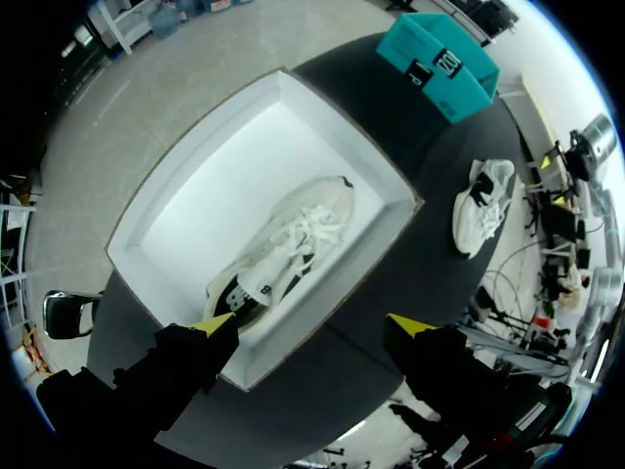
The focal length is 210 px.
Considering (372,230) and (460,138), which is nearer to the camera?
(372,230)

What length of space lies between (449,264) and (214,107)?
0.540 m

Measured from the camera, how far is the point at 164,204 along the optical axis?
0.914ft

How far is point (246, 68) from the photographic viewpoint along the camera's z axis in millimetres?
984

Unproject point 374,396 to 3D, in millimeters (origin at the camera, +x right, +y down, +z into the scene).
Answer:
(152, 385, 383)

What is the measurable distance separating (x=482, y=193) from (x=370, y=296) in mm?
349

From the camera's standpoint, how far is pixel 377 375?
379 millimetres

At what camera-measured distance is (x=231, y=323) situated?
97 millimetres

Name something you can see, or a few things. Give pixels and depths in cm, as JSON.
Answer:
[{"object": "shoebox", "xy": [342, 284], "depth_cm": 27.3}, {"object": "boxed sneaker", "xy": [284, 244], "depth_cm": 23.7}]

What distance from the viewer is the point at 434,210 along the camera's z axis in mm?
385

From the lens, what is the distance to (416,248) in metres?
0.379

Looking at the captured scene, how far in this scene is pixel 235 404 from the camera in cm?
32.0

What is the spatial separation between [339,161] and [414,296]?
1.011 feet

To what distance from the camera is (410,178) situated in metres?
0.372

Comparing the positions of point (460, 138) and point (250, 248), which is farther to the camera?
point (460, 138)

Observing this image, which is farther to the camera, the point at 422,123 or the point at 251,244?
the point at 422,123

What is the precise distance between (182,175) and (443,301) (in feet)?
1.938

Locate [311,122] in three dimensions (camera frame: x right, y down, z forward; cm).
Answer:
(-0.3, -20.2, 31.7)
